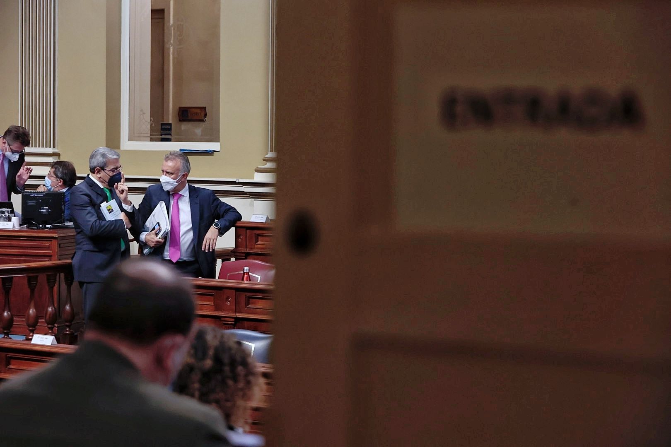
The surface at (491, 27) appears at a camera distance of 339.1 cm.
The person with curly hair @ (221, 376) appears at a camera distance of 438.2 cm.
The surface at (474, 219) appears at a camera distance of 339.9 cm.
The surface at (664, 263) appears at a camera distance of 335.8 cm.
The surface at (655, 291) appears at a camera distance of 335.9 cm.
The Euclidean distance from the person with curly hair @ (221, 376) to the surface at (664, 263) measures 177.8 cm.
